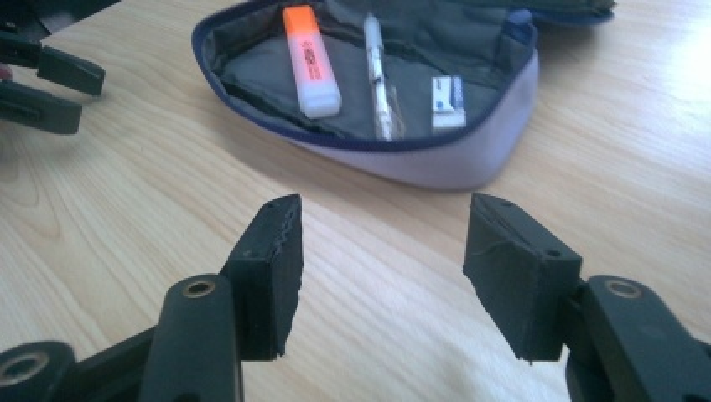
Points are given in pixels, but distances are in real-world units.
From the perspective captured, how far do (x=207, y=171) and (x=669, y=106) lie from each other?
0.27 m

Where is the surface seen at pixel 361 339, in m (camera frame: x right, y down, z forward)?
(0.003, 0.056, 0.147)

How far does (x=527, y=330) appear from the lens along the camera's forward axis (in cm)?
7.4

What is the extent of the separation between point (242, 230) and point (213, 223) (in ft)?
0.06

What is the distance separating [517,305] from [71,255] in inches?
8.78

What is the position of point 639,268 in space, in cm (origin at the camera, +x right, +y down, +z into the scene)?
(11.7, 2.8, 14.8)

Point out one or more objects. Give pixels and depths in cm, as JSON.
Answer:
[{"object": "orange highlighter", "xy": [311, 59], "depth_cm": 23.6}, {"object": "pen", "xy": [378, 76], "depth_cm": 21.5}, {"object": "small white eraser", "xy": [448, 94], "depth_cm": 20.5}, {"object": "open grey pencil case", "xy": [470, 164], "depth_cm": 16.8}]

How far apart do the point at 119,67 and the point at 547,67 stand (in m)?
0.35

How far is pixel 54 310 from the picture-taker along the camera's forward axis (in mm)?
176

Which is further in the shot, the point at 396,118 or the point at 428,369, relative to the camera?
the point at 396,118

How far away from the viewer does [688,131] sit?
18.8 centimetres

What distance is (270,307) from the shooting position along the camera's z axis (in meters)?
0.07

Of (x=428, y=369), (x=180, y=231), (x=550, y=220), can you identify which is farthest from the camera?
(x=180, y=231)

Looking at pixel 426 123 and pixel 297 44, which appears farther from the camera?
pixel 297 44

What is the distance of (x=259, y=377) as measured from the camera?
0.470 feet

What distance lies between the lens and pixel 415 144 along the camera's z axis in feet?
0.52

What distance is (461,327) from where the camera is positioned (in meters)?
0.14

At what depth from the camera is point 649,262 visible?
0.15 meters
